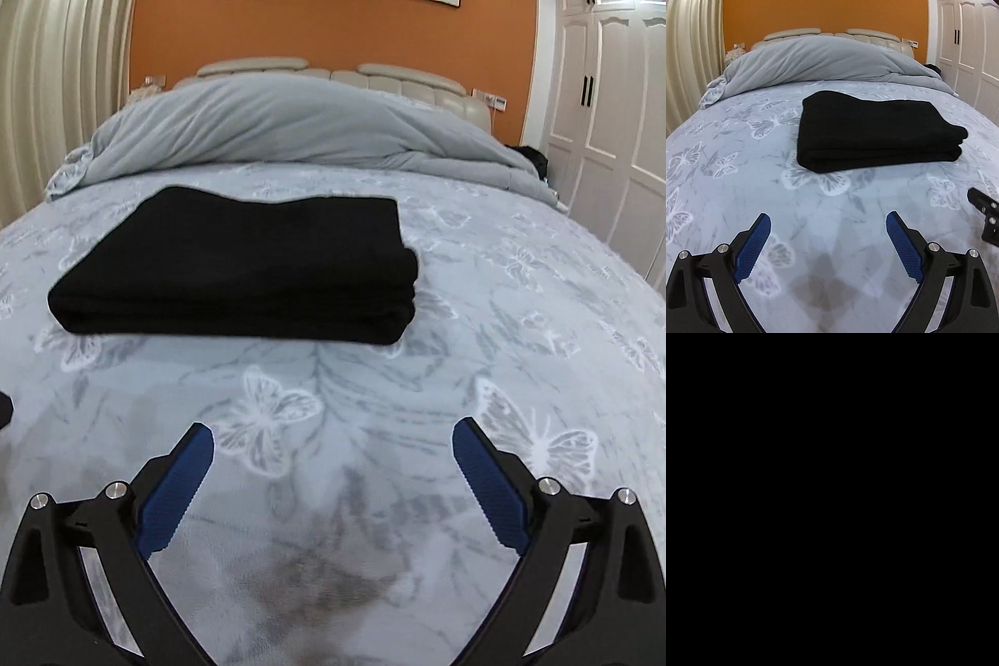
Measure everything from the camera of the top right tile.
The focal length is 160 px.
point (x=839, y=229) depth estimate: 16 cm
nearer of point (x=885, y=292) and the bed at (x=725, y=194): Point (x=885, y=292)
depth of point (x=887, y=250): 14 cm
camera depth of point (x=888, y=281): 11 cm
point (x=858, y=195) depth from viewpoint: 19 cm
farther from camera (point (x=856, y=155) vs point (x=847, y=237)): Point (x=856, y=155)
